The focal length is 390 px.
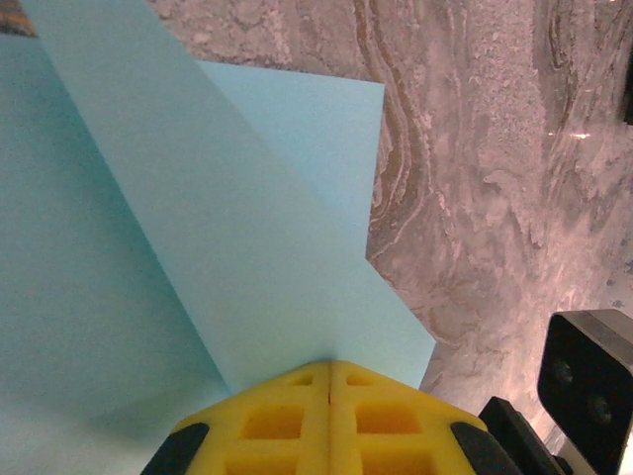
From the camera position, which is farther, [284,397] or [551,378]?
[551,378]

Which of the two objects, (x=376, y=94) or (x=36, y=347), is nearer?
(x=36, y=347)

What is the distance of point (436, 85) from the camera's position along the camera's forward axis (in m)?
0.124

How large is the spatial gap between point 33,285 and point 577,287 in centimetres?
44.2

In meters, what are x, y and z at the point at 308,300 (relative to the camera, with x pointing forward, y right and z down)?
(0.080, -0.003, 0.013)

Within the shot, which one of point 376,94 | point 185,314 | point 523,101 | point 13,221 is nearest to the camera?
point 13,221

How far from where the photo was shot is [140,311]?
0.076m

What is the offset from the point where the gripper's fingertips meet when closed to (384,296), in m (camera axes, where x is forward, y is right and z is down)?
(0.001, 0.014, -0.021)

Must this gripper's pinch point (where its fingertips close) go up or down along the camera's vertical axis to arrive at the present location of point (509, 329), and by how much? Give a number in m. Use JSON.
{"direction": "down", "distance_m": 0.026}

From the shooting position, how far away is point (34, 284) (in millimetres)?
62

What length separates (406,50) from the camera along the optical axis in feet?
0.358

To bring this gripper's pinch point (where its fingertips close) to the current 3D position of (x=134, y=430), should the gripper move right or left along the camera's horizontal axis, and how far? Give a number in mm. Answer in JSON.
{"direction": "left", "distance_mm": 41}

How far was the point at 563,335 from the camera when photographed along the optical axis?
0.138m

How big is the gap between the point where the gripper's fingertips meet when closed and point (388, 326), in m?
0.021

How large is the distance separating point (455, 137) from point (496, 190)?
0.173ft

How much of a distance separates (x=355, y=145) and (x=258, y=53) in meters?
0.037

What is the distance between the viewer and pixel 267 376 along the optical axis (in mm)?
82

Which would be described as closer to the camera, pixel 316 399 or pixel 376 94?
pixel 316 399

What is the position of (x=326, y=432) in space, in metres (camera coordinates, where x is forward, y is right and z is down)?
(0.061, 0.001, 0.031)

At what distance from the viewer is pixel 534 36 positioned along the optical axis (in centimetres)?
16.3

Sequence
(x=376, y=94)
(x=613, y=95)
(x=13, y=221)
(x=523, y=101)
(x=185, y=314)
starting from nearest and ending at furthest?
(x=13, y=221)
(x=185, y=314)
(x=376, y=94)
(x=523, y=101)
(x=613, y=95)

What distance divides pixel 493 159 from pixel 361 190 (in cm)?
8.7

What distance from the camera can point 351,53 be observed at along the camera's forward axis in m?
0.095

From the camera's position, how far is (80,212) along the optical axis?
6.4 cm

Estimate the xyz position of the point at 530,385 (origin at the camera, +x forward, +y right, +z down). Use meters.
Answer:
(0.359, 0.195, 0.137)

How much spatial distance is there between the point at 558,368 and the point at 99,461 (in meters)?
0.147

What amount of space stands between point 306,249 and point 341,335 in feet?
0.079
